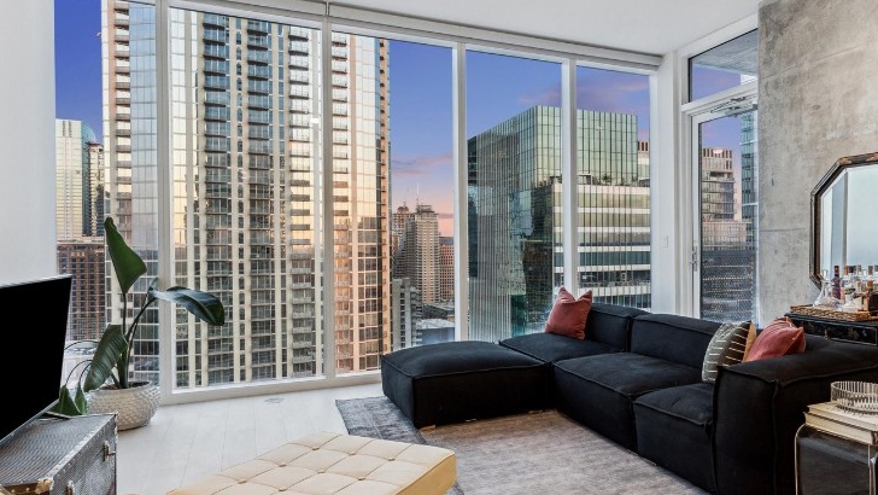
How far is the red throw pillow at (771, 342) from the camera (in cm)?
269.9
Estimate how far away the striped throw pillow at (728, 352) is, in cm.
302.1
